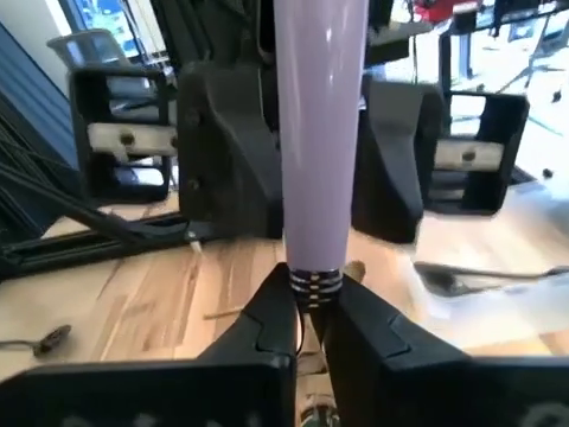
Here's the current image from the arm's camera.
(1) Kindly provide the distance between the surface at <100, 138> and the pale lavender handle seen at <319, 142>.
[A] 58 mm
[B] 29 mm
[C] 117 mm
Solution: C
(2) Depth of the silver spoon seen at <443, 280> from the viewer?
[A] 374 mm
[B] 44 mm
[C] 90 mm
[D] 183 mm
Solution: A
(3) Depth of the surface at <397, 152> from the viewer?
[A] 59 mm
[B] 117 mm
Solution: B
(4) Between the surface at <16, 129> and the pale lavender handle seen at <319, 142>, which is at greater depth?
[A] the surface at <16, 129>
[B] the pale lavender handle seen at <319, 142>
Solution: A
(5) Depth estimate for the surface at <551, 180>, please.
[A] 398 mm
[B] 720 mm
Solution: A
(6) Does the surface at <106, 310> appear closer to the camera than the surface at <321, 104> in this picture?
[A] No
[B] Yes
Solution: A
(7) What's the z-distance of the surface at <320, 74> from the camera?
[A] 330 mm
[B] 69 mm
[C] 151 mm
[D] 32 mm
Solution: B
(8) Find the distance between the surface at <100, 138> and the camera.
[A] 156 mm
[B] 219 mm
Solution: A
